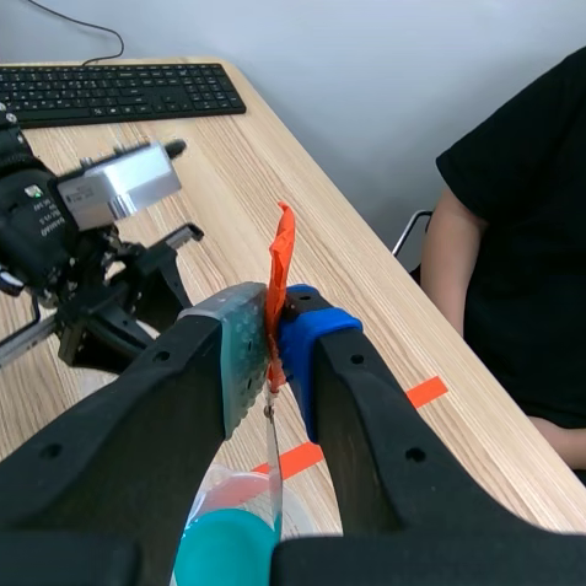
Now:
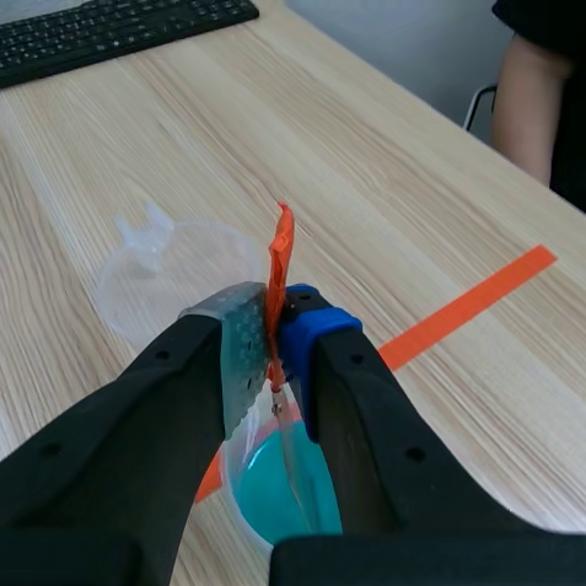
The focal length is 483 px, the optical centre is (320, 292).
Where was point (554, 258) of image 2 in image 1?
[446, 390]
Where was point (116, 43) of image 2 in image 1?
[112, 110]
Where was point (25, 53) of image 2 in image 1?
[25, 101]
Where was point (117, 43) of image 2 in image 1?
[113, 110]
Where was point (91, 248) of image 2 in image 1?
hidden
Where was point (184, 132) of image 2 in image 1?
[162, 213]
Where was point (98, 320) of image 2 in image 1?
[60, 382]
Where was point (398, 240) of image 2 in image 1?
hidden
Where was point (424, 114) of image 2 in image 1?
[368, 239]
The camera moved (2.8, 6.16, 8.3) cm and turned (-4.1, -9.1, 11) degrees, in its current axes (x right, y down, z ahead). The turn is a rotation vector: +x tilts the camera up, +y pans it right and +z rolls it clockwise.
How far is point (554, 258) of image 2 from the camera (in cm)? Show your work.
Match in image 1: (446, 390)
Lens distortion: small
Without the rotation = (446, 390) rotated by (4.1, 9.1, -11) degrees = (544, 325)
Parallax in y = 325 − 258 = 67 px
Pixels from centre = 325 − 292 = 33 px
Depth = (focal length × move down − pixels from centre × move ahead) ÷ parallax = (483 × 6.16 − 33 × 8.3) ÷ 67 = (2975.28 − 273.9) ÷ 67 = 2701.38 ÷ 67 = 40.3 cm
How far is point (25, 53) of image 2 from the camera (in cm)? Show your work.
Match in image 1: (25, 101)
Lens distortion: too large to triangulate
Depth ≈ 56.4 cm
